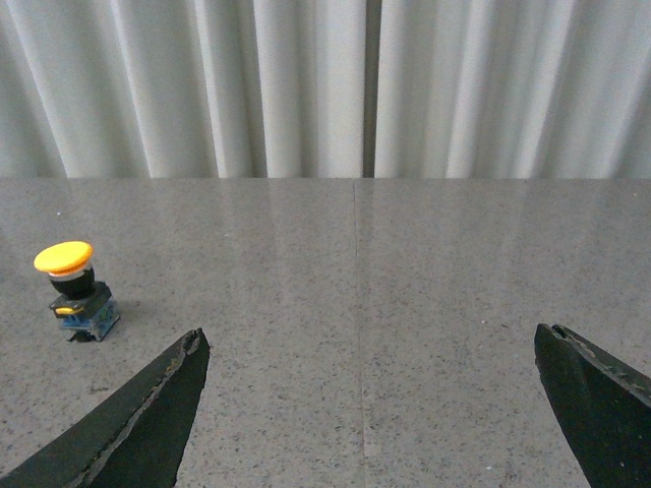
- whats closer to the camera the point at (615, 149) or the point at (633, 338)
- the point at (633, 338)
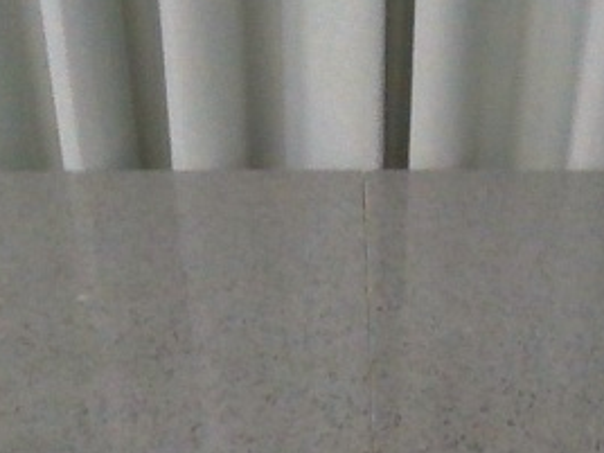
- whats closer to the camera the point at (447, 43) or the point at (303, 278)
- the point at (303, 278)
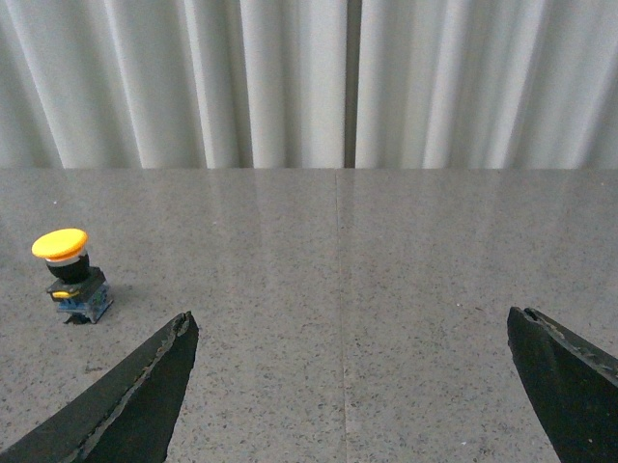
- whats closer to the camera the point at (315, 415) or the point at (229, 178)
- the point at (315, 415)
